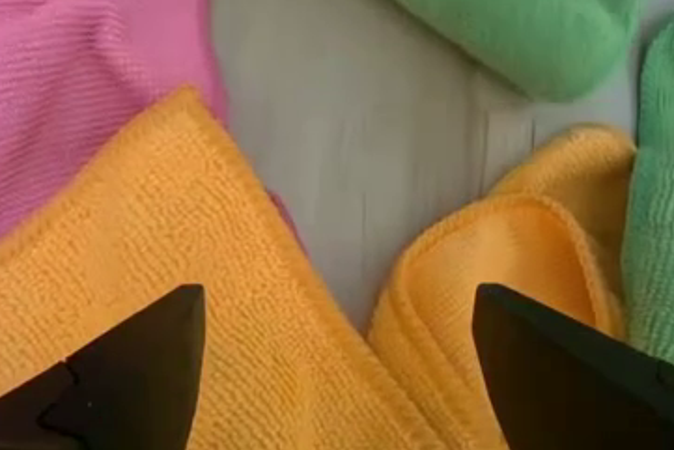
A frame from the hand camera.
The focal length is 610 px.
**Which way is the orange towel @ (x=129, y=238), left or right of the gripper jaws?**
left

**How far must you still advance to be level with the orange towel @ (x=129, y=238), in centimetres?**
~3.6cm

